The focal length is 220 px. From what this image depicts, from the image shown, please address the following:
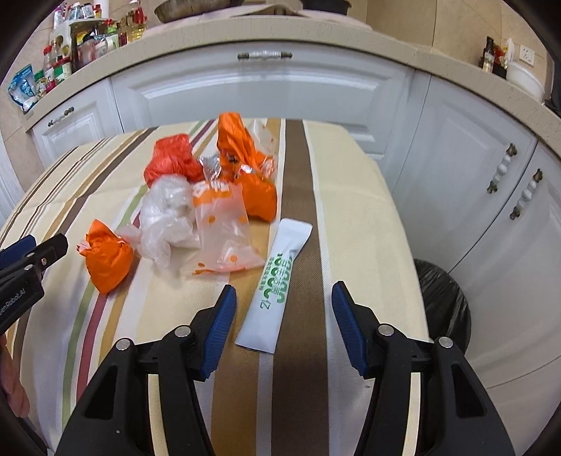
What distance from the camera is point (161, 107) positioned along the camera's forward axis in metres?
0.402

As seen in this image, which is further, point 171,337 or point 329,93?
point 329,93

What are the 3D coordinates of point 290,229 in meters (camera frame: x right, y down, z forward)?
(0.005, -0.004, 0.153)

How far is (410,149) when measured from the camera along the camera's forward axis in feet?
1.754

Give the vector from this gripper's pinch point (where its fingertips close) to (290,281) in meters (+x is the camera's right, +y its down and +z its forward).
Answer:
(0.003, -0.006, 0.009)

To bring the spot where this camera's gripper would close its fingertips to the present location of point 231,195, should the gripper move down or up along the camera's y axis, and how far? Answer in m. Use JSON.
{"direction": "up", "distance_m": 0.062}

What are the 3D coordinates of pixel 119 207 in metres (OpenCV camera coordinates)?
(-0.179, -0.031, 0.184)

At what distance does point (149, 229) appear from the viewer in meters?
0.115

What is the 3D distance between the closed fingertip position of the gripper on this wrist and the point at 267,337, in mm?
31

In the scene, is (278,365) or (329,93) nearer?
(278,365)

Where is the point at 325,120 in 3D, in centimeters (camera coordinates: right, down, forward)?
(11.4, -31.1, 51.5)

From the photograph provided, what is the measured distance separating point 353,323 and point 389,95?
2.080 ft

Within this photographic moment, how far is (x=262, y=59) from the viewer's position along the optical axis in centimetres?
34.8

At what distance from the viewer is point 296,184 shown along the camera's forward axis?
208 millimetres

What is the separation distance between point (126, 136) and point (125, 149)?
86mm

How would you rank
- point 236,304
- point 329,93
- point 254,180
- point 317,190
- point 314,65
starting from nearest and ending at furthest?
point 236,304
point 254,180
point 317,190
point 314,65
point 329,93

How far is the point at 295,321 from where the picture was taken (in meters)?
0.120

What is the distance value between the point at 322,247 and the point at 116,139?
1.592 ft

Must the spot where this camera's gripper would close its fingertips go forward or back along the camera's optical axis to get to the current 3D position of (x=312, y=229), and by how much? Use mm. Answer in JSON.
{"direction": "forward", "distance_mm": 39}

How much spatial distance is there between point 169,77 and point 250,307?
531 millimetres

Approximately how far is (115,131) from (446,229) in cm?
91.5

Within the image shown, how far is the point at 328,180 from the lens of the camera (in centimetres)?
21.6

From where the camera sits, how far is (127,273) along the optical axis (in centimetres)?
12.2

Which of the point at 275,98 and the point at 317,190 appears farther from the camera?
the point at 275,98

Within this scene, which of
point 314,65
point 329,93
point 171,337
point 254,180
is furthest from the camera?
point 329,93

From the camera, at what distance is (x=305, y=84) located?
0.428 m

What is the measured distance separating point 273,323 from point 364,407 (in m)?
0.074
